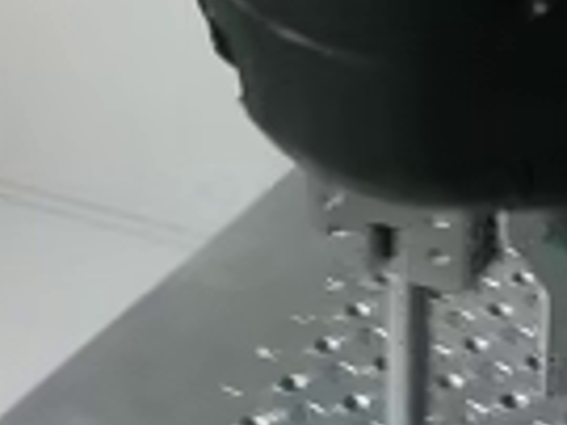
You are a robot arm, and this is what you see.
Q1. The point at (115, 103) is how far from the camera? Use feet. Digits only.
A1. 5

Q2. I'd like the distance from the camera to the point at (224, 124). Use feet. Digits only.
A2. 5

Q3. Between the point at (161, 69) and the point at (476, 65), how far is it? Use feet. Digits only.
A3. 5

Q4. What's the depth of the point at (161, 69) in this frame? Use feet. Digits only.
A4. 5

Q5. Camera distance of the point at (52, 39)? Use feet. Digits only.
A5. 5

